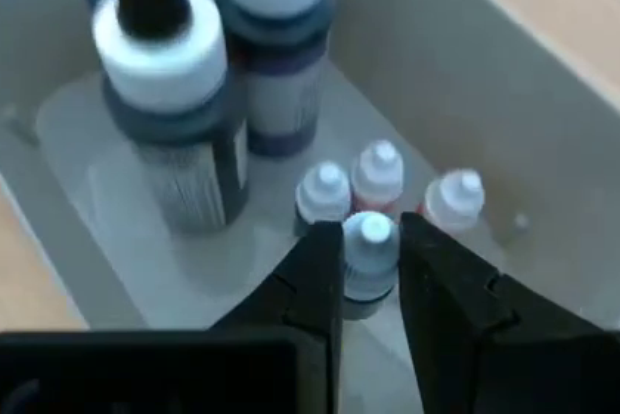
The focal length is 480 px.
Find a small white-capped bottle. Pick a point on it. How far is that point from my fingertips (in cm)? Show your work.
Where the fingertips would meet: pixel (369, 231), depth ≈ 10.9 cm
Small white-capped bottle: pixel (322, 194), depth ≈ 14.3 cm
Forward = object depth − fingertip depth = 14.3 − 10.9 = 3.4 cm
Right of the fingertips ≈ -1.1 cm
Down from the fingertips ≈ -0.5 cm
Total distance = √(forward² + right² + down²) = √(3.4² + (-1.1)² + (-0.5)²) = 3.6 cm
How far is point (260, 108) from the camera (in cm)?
16.7
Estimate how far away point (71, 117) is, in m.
0.199
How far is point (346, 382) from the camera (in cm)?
16.6
